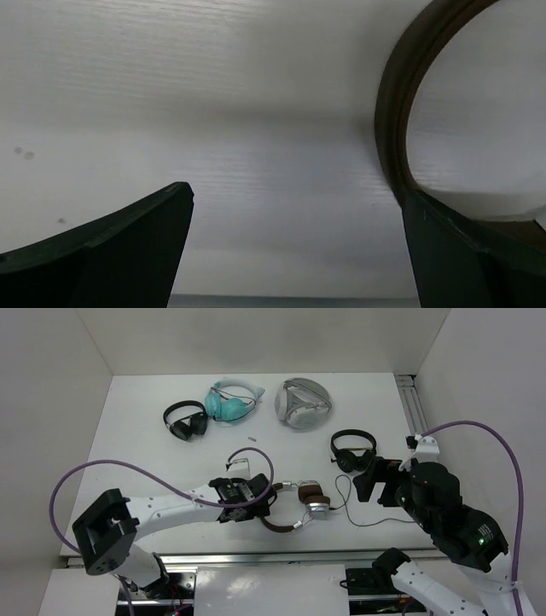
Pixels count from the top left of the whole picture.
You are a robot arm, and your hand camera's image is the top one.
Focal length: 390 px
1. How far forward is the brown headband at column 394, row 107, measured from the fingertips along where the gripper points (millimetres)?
46 millimetres
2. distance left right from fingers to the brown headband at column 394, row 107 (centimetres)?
right: 4.4 centimetres
